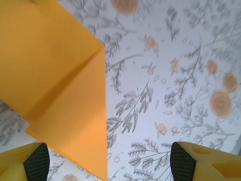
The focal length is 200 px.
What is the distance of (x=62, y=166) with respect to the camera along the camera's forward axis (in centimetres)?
20.7

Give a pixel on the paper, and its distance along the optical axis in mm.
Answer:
(43, 63), 171 mm

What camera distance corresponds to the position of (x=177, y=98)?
0.27 m

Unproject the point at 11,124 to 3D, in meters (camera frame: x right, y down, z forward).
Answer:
(-0.111, 0.035, 0.195)

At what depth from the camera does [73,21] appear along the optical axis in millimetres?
170

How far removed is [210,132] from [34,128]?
0.764ft

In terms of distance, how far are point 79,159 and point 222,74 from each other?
0.821 feet

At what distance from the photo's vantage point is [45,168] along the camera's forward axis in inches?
3.54

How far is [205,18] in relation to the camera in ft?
1.04

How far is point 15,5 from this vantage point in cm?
16.1

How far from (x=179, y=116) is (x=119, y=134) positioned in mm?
87

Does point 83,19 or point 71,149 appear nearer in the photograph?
point 71,149

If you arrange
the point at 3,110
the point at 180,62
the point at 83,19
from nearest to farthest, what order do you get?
1. the point at 3,110
2. the point at 83,19
3. the point at 180,62

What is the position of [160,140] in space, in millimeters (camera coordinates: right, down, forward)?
(49, 62, 254)

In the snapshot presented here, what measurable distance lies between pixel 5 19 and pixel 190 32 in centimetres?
25.0

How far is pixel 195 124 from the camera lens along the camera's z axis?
0.908ft

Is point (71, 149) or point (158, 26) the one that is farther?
point (158, 26)

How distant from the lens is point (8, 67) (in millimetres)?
165
